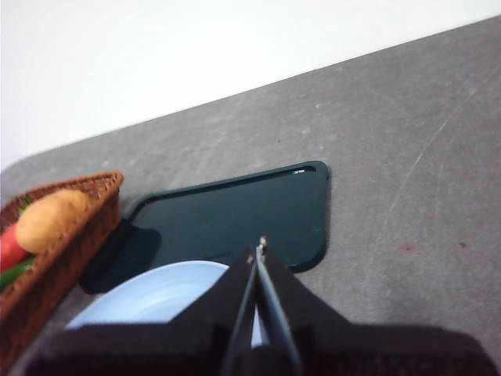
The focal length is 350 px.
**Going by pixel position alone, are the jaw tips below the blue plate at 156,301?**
No.

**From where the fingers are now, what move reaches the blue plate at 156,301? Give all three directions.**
Go 9.1 cm to the left, 14.2 cm down and 14.8 cm forward.

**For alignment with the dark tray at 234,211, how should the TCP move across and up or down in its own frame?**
To line the gripper up with the dark tray at 234,211 in its own frame, it should move 2.4 cm to the left and 9.7 cm down.

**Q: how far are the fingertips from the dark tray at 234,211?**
26.5 cm away.

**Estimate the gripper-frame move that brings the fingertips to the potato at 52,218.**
Measured from the fingertips in the gripper frame, the potato at 52,218 lies 23.6 cm to the left, 11.1 cm down and 25.4 cm forward.

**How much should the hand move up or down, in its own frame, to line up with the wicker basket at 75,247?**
The up/down move of the end effector in its own frame that lines it up with the wicker basket at 75,247 is 12.2 cm down.

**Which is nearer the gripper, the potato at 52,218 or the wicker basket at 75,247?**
That's the wicker basket.

